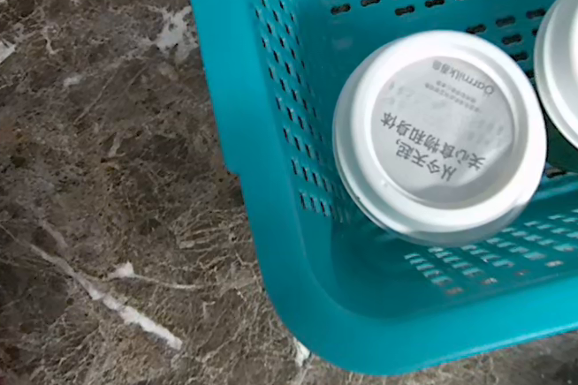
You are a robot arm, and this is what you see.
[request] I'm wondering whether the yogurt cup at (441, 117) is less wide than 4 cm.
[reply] Nope.
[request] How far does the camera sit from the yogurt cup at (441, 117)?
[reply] It's about 20.8 cm away.
